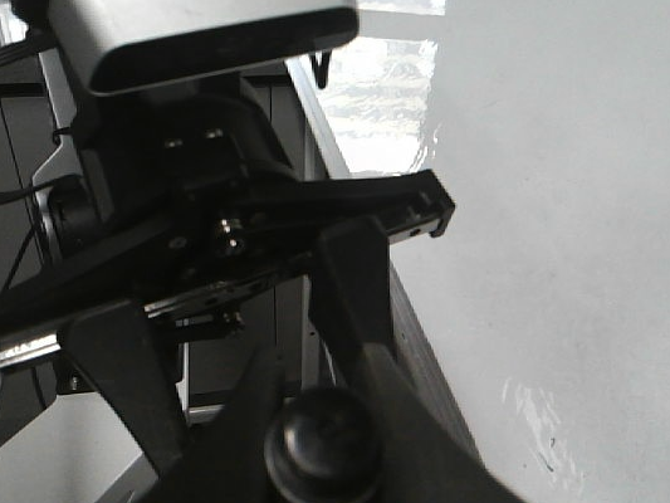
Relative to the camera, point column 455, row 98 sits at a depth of 0.508 meters.
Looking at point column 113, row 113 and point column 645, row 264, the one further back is point column 645, row 264.
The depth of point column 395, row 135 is 0.539 meters.
